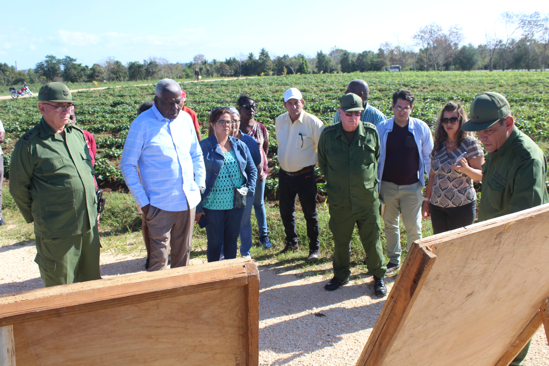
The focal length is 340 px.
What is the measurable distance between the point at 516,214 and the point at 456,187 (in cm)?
225

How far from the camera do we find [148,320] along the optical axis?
1048mm

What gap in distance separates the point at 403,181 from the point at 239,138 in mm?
1995

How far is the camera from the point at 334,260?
3.87 metres

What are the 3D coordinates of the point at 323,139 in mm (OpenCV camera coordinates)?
(540, -480, 3707)

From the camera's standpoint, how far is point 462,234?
1.20 metres

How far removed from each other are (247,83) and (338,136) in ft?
128

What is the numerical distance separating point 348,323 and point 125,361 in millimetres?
2570

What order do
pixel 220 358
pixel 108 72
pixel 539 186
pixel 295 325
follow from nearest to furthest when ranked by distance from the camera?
pixel 220 358, pixel 539 186, pixel 295 325, pixel 108 72

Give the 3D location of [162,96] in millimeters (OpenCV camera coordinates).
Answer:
(-995, -764, 3014)

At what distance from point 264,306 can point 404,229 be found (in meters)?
2.61

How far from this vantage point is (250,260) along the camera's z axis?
1.17m

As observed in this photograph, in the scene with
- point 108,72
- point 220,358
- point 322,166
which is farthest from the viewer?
point 108,72

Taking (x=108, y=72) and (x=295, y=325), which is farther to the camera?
(x=108, y=72)

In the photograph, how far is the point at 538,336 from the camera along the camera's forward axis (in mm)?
2963

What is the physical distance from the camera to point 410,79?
117ft

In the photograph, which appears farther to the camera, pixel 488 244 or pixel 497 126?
pixel 497 126

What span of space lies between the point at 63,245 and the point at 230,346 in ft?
7.59

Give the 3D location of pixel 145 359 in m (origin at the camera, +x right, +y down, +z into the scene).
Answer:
(-0.42, 0.57, 1.10)

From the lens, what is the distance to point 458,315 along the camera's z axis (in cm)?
145

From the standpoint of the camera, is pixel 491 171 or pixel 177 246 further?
pixel 177 246

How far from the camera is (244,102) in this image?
465cm

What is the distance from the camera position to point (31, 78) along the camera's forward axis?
59.3m
